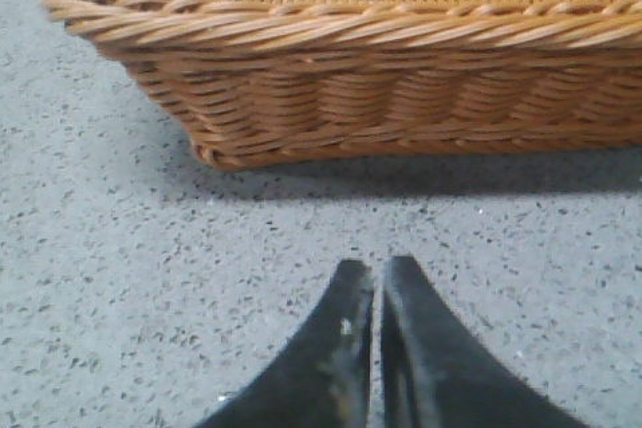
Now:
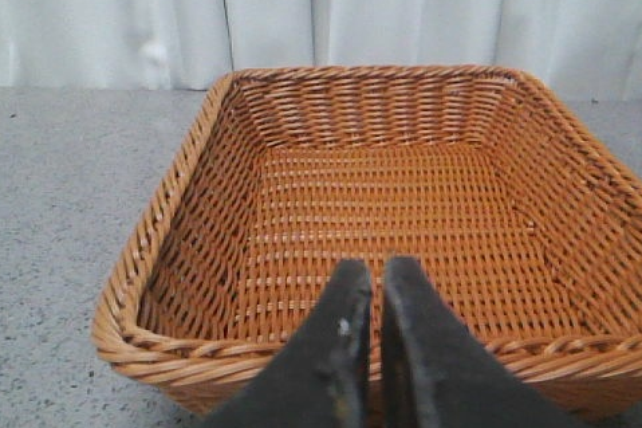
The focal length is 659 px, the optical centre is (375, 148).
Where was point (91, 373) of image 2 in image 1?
[66, 105]
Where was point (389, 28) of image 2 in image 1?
out of view
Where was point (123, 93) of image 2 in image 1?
out of view
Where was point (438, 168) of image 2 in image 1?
out of view
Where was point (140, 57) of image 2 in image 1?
out of view
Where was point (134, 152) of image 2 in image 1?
out of view
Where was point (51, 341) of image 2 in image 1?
[20, 79]
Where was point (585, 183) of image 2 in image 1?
out of view
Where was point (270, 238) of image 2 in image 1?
out of view
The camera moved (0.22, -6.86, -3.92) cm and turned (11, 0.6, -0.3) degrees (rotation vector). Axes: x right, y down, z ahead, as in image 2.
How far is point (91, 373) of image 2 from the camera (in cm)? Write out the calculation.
Same point in image 1: (66, 105)
Lens distortion: small
Without the rotation = (66, 105) rotated by (-11, -0.6, 0.3) degrees = (56, 230)
Disparity in y = 230 - 373 = -143 px
Pixels from centre = 230 - 148 = 82 px
Depth = (focal length * move down - pixels from centre * move ahead) / disparity = (659 * (-6.86) - 82 * (-3.92)) / (-143) = (-4520.74 - (-321.44)) / (-143) = -4199.3 / (-143) = 29.4 cm
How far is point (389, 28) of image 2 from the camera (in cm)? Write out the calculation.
Same point in image 1: out of view, so can't triangulate
Depth by eye ≈ 65.7 cm
